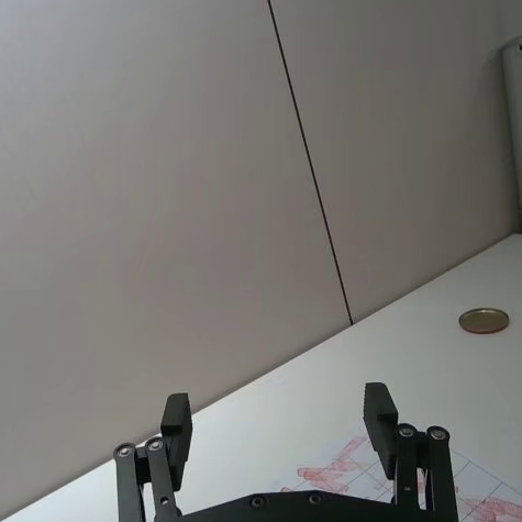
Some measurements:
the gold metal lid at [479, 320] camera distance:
55.8cm
